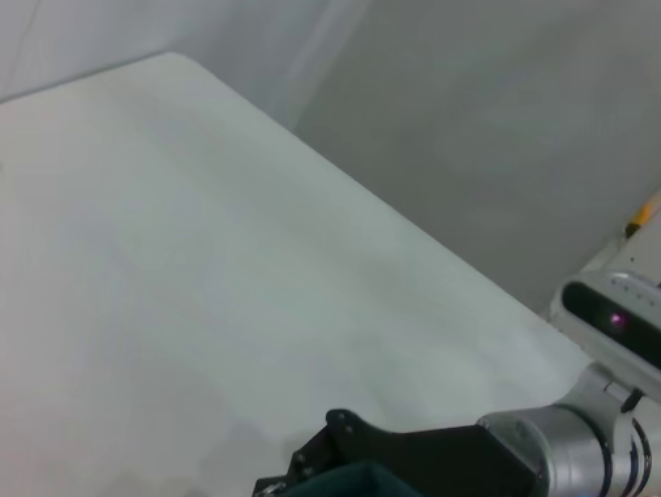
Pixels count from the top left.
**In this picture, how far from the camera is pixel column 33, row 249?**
19.3 in.

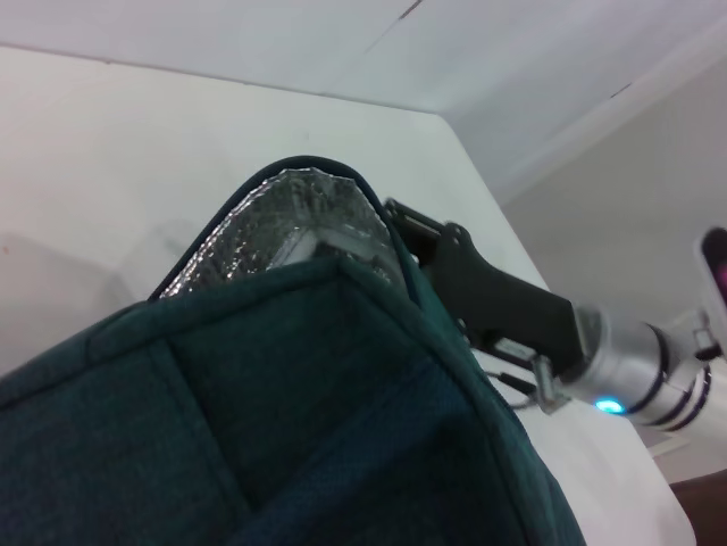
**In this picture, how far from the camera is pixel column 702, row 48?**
45.6 in.

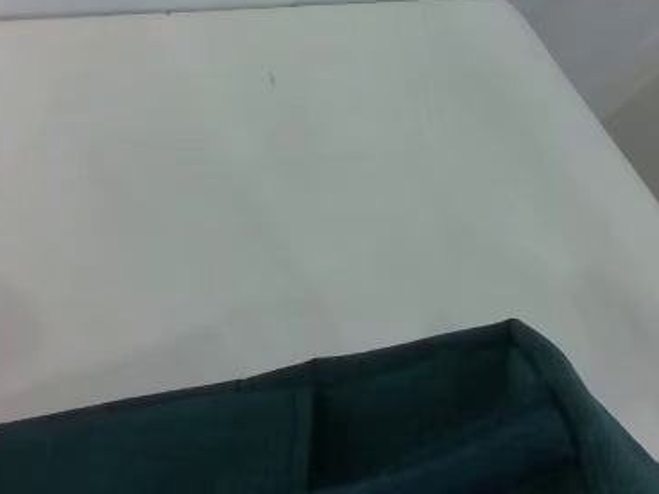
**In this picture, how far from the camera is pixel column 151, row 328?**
17.5 in.

